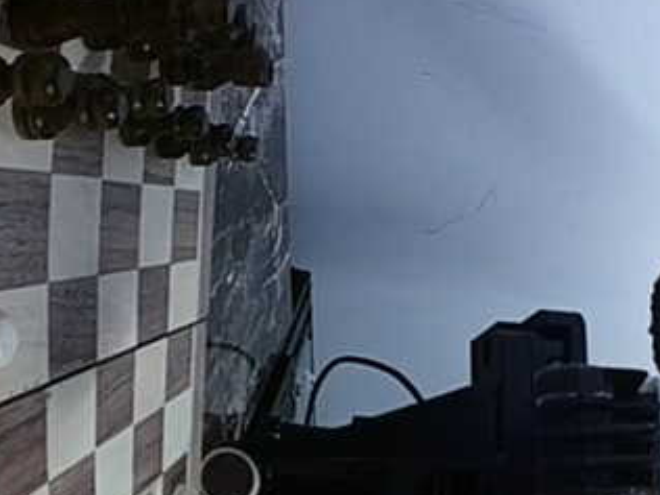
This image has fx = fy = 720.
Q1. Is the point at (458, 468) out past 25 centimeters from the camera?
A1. No

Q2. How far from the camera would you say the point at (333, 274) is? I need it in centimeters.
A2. 70.7 centimeters

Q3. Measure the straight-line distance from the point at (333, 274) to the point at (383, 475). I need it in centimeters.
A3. 52.6 centimeters

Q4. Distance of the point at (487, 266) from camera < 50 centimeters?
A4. No

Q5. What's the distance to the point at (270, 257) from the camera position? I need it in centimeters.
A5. 54.4 centimeters

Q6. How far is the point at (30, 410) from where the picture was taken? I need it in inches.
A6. 7.0 inches

